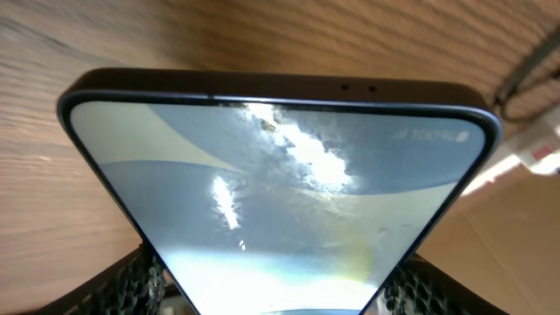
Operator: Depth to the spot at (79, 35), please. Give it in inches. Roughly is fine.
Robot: ~4 in.
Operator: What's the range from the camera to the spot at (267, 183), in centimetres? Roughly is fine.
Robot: ~6 cm.
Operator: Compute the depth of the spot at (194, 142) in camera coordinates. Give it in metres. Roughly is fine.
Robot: ~0.06 m.
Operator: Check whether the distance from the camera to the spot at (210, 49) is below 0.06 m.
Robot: No.
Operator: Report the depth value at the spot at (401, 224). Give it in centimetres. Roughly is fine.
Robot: ~7 cm.
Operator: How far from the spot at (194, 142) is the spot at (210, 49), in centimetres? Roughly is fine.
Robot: ~9 cm.
